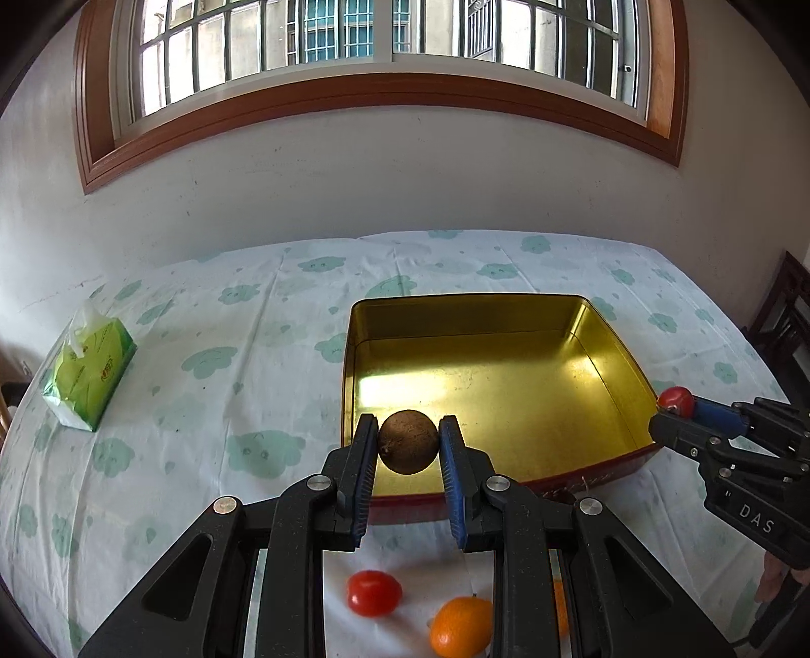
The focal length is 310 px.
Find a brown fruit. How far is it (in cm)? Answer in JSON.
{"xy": [408, 442], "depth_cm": 10.9}
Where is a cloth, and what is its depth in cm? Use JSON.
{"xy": [213, 365], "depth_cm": 27.4}
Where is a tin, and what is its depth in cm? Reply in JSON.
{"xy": [507, 304], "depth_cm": 28.7}
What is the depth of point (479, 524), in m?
0.067
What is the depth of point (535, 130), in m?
0.483
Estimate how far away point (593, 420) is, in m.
0.230
